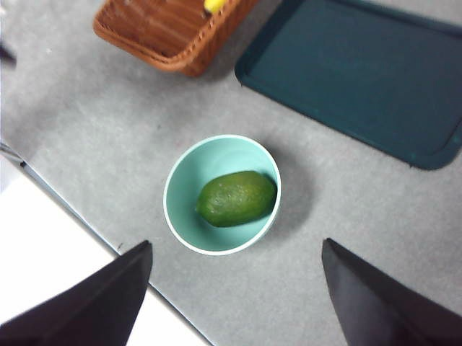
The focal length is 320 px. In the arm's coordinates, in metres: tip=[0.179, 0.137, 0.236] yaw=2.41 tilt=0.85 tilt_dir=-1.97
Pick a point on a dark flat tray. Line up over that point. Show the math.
Dark flat tray: at (362, 72)
Going straight down, the gripper lands at: (313, 292)
Gap right in the image ≈ 0.075 m
Gap up in the image ≈ 0.230 m
Image right, in the arm's axes = (cos(yaw), sin(yaw)) = (cos(2.41), sin(2.41)) = (-0.744, 0.668)
Image up, in the arm's axes = (-sin(yaw), cos(yaw)) = (-0.668, -0.744)
Move = gap right * image right + gap up * image up = 0.075 * (-0.744, 0.668) + 0.230 * (-0.668, -0.744) = (-0.209, -0.121) m
New position = tip + move = (0.179, 0.137) + (-0.209, -0.121) = (-0.030, 0.016) m
Distance to move = sqrt((-0.209)^2 + (-0.121)^2) = 0.241 m
Already lined up (within 0.02 m)? 0.241 >= 0.02, so no
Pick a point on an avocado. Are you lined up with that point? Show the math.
Avocado: at (236, 198)
Going straight down, the gripper lands at: (313, 292)
Gap right in the image ≈ -0.057 m
Gap up in the image ≈ 0.080 m
Image right, in the arm's axes = (cos(yaw), sin(yaw)) = (cos(2.41), sin(2.41)) = (-0.744, 0.668)
Image up, in the arm's axes = (-sin(yaw), cos(yaw)) = (-0.668, -0.744)
Move = gap right * image right + gap up * image up = -0.057 * (-0.744, 0.668) + 0.080 * (-0.668, -0.744) = (-0.011, -0.098) m
New position = tip + move = (0.179, 0.137) + (-0.011, -0.098) = (0.168, 0.039) m
Distance to move = sqrt((-0.011)^2 + (-0.098)^2) = 0.099 m
Lined up (within 0.02 m)? 0.099 >= 0.02, so no
